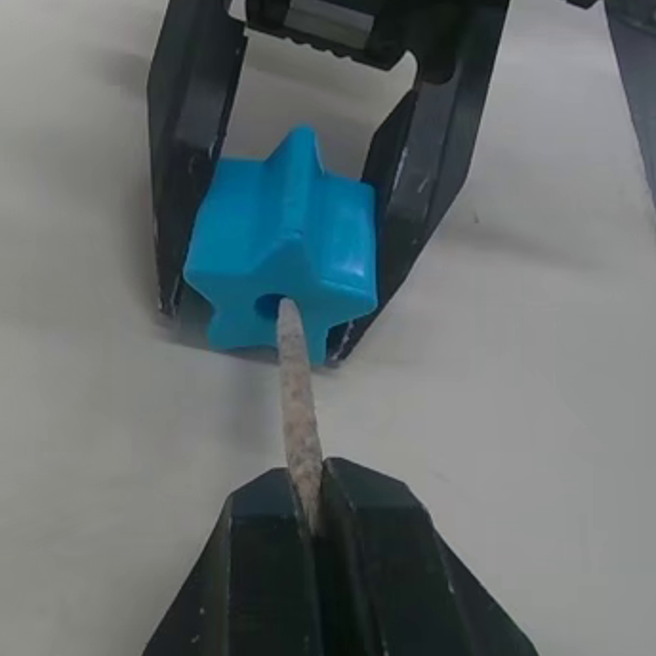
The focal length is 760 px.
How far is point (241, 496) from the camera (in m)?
0.081
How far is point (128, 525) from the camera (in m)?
0.124
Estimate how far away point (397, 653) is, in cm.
6.0
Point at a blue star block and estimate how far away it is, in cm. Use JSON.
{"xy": [279, 246], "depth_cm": 12.0}
